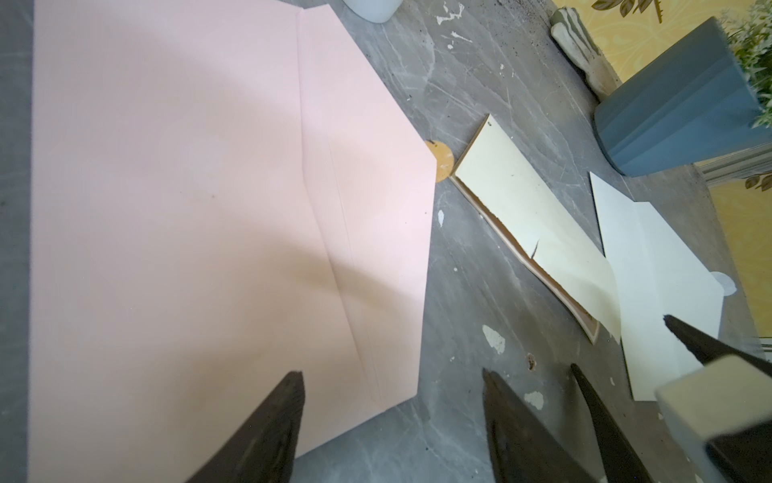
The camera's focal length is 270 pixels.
the pink envelope seen at <234, 162> horizontal side vs hand - left
the pink envelope seen at <234, 162> forward distance from tips along the approach axis - 6 centimeters
